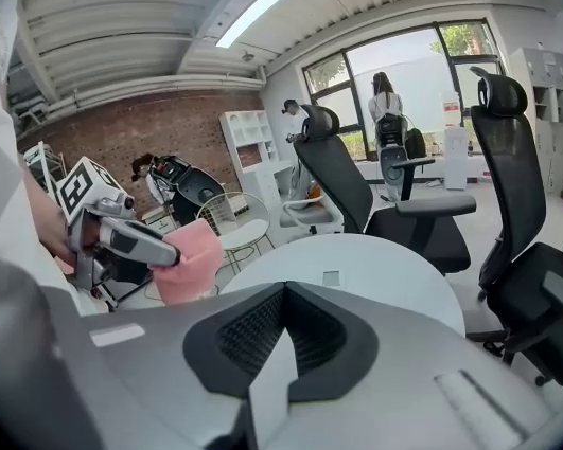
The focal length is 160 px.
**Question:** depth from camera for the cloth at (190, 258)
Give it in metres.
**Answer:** Close to 0.187 m.

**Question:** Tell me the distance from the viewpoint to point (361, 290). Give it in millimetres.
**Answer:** Estimated at 283 mm.

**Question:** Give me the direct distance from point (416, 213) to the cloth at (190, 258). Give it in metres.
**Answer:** Best guess: 0.523 m.

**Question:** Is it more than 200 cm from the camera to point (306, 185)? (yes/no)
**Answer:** no

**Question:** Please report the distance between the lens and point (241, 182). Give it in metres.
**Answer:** It's about 3.177 m away.

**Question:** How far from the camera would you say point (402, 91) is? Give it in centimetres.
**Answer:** It's 168.3 cm away.

